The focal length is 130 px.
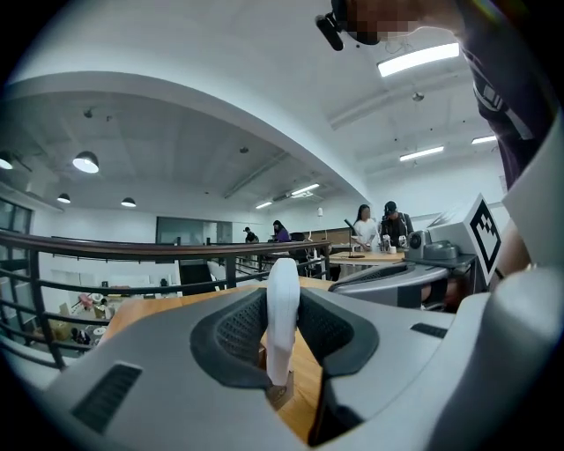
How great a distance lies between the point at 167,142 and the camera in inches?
110.23

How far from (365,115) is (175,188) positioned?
25.422ft

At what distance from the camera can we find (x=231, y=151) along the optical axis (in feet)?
12.58

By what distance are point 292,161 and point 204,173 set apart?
11.693 feet

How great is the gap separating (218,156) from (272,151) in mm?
1839

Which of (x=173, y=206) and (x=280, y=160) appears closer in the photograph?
(x=280, y=160)

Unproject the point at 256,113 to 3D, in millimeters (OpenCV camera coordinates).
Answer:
(-287, -1236, 1203)

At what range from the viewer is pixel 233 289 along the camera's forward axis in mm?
760

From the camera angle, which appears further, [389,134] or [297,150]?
[389,134]

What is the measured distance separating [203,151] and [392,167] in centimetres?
744.3

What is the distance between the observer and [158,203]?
479.4cm

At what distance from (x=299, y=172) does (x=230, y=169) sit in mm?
2816

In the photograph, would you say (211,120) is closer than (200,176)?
Yes

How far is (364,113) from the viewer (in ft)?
7.88

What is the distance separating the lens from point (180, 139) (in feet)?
9.41

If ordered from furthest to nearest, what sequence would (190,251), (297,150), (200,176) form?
(200,176)
(297,150)
(190,251)

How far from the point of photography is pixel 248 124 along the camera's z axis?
1.29 meters

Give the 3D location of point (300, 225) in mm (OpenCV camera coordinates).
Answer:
(1020, 12, 7492)

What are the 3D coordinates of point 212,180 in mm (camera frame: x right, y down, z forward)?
(-3139, -2035, 5485)

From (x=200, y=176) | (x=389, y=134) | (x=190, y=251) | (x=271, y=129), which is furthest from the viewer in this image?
(x=200, y=176)

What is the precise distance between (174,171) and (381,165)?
854.0 cm

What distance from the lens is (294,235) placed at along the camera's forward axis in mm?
2867

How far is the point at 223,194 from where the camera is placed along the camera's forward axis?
696.0cm
